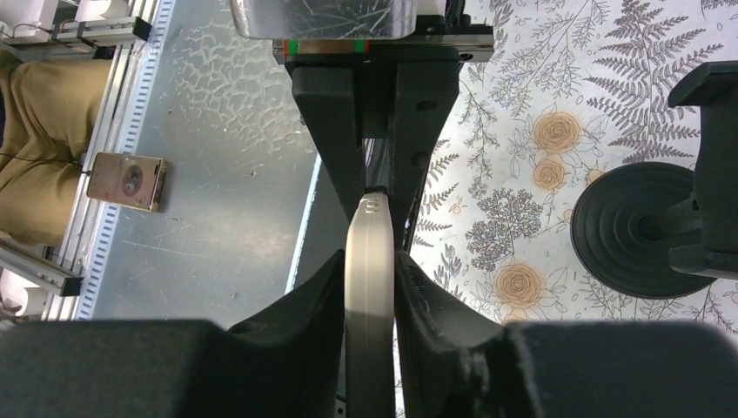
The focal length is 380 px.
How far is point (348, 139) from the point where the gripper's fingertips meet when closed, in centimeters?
4.9

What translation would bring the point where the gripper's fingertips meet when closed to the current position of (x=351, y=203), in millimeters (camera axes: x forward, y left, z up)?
(33, 10, 23)

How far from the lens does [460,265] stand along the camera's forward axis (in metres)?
0.37

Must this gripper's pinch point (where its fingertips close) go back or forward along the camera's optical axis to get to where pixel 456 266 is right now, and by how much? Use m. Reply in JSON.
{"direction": "forward", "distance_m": 0.220}

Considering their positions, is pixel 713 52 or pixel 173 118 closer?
pixel 713 52

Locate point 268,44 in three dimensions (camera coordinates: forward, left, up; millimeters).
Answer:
(505, 140, 227)

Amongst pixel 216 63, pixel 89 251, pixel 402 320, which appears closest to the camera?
pixel 402 320

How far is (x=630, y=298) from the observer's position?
31.0 centimetres

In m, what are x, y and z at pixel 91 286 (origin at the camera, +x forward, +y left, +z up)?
(0.580, 0.438, -0.113)

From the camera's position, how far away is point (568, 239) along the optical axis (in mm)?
334

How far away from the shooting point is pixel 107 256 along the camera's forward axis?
0.57m

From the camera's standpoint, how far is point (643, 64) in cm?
33.0

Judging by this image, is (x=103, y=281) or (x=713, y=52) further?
(x=103, y=281)

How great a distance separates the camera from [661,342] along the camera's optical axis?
33mm

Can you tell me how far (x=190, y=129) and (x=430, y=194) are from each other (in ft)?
1.22

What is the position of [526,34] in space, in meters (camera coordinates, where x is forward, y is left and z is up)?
(0.374, -0.154, 0.179)

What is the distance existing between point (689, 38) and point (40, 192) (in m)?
1.01

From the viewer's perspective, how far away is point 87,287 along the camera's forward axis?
583mm

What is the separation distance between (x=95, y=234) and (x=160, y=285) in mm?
177

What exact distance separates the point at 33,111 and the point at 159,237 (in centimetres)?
54.1

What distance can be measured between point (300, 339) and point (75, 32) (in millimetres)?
856

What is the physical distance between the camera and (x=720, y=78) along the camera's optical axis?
133 mm

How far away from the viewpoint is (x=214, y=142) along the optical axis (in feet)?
1.70

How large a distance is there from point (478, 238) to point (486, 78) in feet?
0.54

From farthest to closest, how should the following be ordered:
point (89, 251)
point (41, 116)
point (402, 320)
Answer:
point (41, 116), point (89, 251), point (402, 320)

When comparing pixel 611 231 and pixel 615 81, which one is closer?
pixel 611 231

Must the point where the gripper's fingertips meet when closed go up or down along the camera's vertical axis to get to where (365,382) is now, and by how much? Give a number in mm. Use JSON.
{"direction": "down", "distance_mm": 23}
